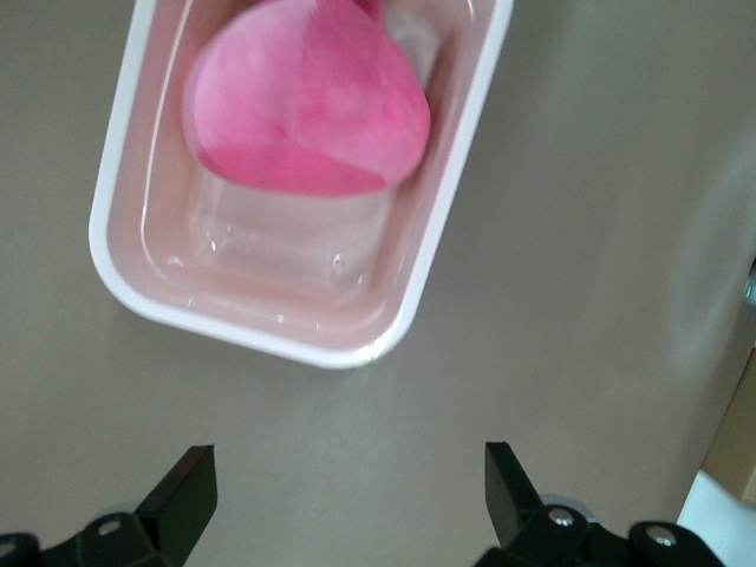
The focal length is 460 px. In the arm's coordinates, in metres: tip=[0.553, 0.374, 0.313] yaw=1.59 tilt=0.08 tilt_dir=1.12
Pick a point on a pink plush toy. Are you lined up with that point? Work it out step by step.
Pink plush toy: pixel (305, 100)
Spot straight below the gripper: (347, 321)
Gap right in the picture ~ -0.027 m
Gap up in the picture ~ 0.167 m
Picture right, in the arm's axes = (cos(yaw), sin(yaw)) = (cos(1.59), sin(1.59)) = (-0.019, 1.000)
Picture up, in the arm's axes = (-sin(yaw), cos(yaw)) = (-1.000, -0.019)
Move = gap right * picture right + gap up * picture up = -0.027 * (-0.019, 1.000) + 0.167 * (-1.000, -0.019) = (-0.166, -0.030) m
New position = tip + move = (0.553, 0.374) + (-0.166, -0.030) = (0.387, 0.344) m
Distance to move = sqrt((-0.166)**2 + (-0.030)**2) = 0.169 m
Lined up (within 0.02 m)? 0.169 >= 0.02, so no
